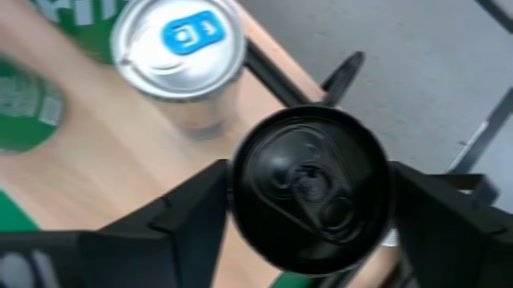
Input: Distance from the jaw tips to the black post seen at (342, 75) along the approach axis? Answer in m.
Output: approximately 0.192 metres
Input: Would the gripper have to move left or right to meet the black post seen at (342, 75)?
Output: right
